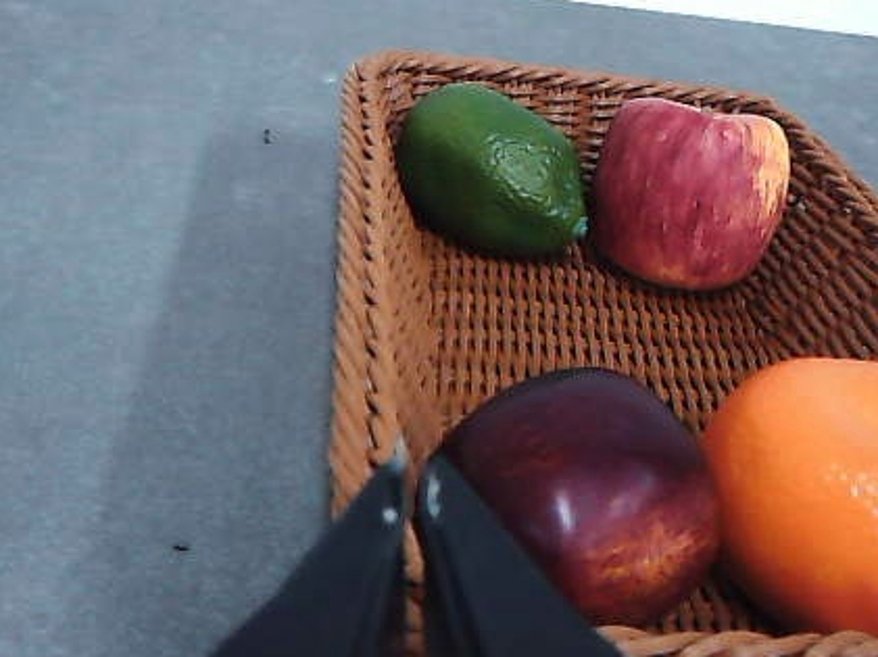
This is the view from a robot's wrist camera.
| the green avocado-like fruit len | 8 centimeters |
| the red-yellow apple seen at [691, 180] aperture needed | 7 centimeters |
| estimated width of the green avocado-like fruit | 6 centimeters |
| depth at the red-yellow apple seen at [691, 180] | 34 centimeters |
